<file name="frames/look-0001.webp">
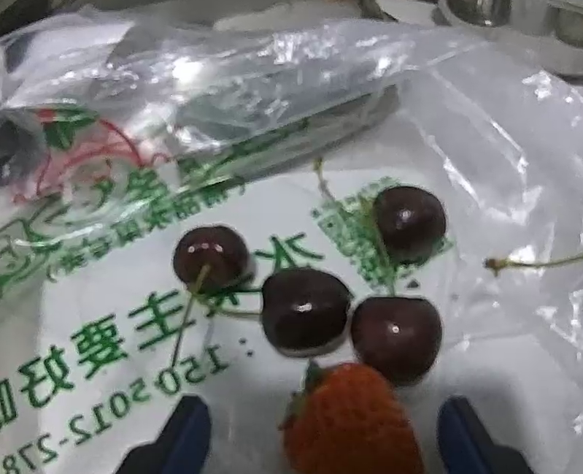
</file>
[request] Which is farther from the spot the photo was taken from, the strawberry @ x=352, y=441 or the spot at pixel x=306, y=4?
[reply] the spot at pixel x=306, y=4
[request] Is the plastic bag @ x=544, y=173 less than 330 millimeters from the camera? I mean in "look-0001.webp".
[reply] yes
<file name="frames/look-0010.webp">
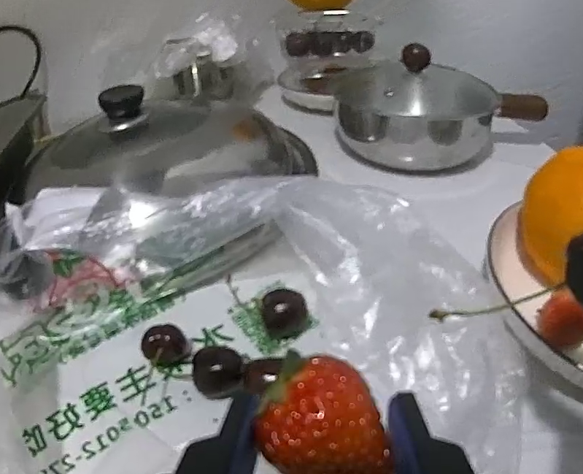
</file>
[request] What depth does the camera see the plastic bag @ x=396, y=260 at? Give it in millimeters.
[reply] about 232 millimeters
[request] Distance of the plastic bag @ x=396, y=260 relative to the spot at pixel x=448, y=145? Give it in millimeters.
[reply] about 187 millimeters
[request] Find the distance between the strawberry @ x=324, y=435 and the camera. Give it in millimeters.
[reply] about 92 millimeters
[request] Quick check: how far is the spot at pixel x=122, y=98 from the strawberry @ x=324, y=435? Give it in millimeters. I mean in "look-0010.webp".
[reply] about 341 millimeters
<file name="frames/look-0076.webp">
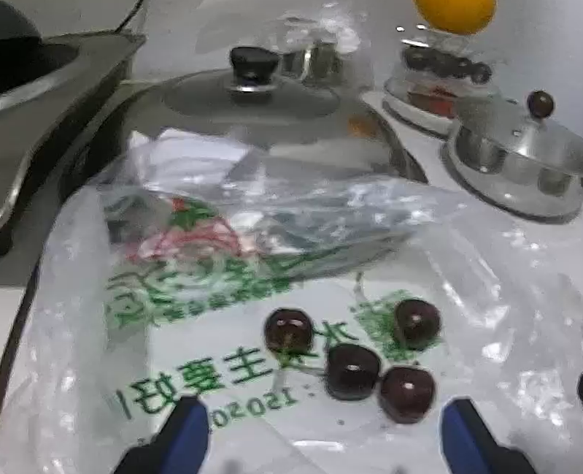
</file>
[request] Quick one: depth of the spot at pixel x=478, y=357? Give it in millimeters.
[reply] about 230 millimeters
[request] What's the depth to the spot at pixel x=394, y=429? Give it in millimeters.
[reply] about 199 millimeters
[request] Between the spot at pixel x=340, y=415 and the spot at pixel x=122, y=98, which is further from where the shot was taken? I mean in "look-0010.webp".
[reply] the spot at pixel x=122, y=98
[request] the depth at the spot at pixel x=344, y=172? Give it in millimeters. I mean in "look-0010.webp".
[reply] about 411 millimeters
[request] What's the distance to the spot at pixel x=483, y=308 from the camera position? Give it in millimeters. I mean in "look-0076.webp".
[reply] about 238 millimeters
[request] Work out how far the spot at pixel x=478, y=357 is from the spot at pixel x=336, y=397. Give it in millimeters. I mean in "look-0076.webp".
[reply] about 87 millimeters
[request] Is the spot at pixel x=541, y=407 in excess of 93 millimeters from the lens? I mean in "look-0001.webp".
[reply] yes
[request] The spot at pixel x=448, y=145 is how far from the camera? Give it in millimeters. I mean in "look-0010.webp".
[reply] about 371 millimeters
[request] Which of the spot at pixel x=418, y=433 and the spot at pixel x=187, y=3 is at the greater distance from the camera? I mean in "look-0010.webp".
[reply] the spot at pixel x=187, y=3
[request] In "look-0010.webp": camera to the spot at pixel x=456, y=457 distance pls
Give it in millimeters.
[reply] about 81 millimeters
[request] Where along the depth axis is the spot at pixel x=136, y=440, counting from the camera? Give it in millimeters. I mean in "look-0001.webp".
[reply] about 123 millimeters
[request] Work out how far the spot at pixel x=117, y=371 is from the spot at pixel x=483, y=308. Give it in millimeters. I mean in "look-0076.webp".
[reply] about 205 millimeters
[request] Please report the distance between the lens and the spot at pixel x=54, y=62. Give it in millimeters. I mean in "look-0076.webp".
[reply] about 362 millimeters
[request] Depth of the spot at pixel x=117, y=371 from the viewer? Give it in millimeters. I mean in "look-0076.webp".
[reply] about 211 millimeters
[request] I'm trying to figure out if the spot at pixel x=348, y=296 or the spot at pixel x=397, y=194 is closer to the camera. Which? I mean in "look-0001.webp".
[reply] the spot at pixel x=348, y=296
